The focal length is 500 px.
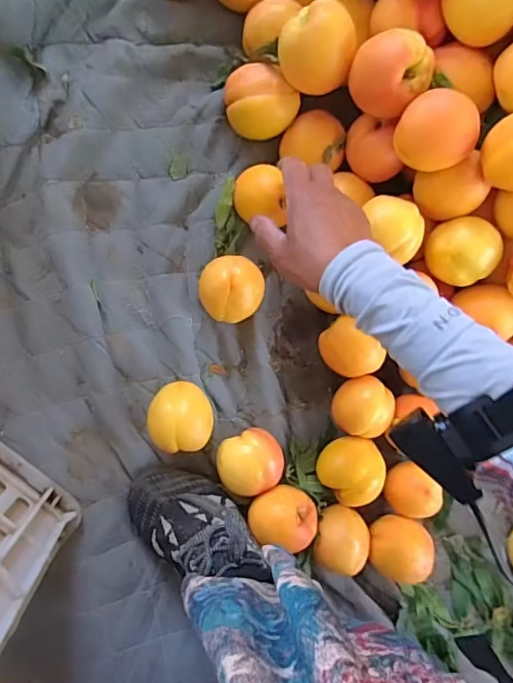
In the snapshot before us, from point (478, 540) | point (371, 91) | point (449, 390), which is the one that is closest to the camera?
point (449, 390)

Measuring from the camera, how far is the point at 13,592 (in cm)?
32.8

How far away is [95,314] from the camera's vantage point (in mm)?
483

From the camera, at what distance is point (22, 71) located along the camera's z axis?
48.3 centimetres

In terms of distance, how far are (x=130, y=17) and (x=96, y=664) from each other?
0.642m

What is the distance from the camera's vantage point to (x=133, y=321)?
50.0cm

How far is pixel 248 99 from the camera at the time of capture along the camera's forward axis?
47.4 centimetres

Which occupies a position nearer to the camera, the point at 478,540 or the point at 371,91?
the point at 371,91

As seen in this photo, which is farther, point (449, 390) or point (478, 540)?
point (478, 540)

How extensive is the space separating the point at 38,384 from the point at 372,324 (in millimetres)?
322

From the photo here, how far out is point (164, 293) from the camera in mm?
504

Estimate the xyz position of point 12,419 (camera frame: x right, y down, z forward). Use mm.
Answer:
(-235, 75, 466)

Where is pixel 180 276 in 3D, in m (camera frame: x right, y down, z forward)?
(-0.078, -0.065, 0.512)

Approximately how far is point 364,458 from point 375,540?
0.285ft

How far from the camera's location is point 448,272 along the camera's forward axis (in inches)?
18.68

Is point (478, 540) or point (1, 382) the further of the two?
point (478, 540)

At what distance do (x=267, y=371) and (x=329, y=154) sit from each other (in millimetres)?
220

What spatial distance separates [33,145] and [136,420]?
29.0cm

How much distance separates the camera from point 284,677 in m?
0.240

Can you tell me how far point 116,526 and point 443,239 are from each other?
16.34 inches

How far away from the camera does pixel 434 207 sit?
472 mm

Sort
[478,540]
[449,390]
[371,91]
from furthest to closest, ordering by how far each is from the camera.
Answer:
[478,540] > [371,91] > [449,390]

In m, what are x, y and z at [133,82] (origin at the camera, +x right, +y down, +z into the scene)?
(-0.123, -0.256, 0.497)
